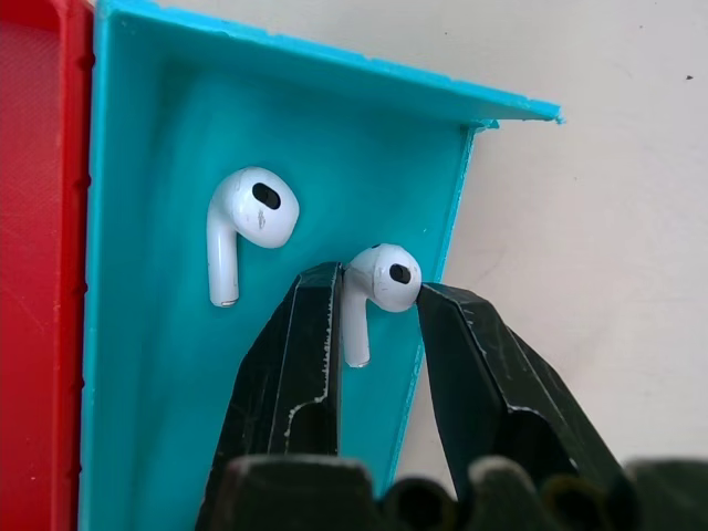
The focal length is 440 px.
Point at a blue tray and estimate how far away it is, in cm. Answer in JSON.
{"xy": [202, 99], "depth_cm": 9.3}
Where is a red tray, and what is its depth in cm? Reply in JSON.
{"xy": [45, 43], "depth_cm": 8.2}
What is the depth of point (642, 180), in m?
0.126
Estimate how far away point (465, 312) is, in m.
0.076
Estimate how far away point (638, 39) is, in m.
0.114
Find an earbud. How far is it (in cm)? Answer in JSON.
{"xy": [254, 205], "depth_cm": 9.2}
